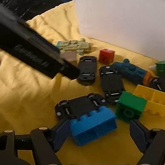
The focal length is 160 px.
**Question:** Estimate the physical length of the blue brick located at 93,125 from the picture.
A: 0.9 inches
B: 0.2 inches
C: 0.4 inches
D: 2.0 inches
**Answer:** D: 2.0 inches

**Question:** Let me know whether the blue brick located at 93,125 exceeds 0.6 inches in width.
A: No
B: Yes
**Answer:** B: Yes

**Question:** depth of the green brick located at 130,106
A: 6.8 inches
B: 10.7 inches
C: 17.1 inches
**Answer:** A: 6.8 inches

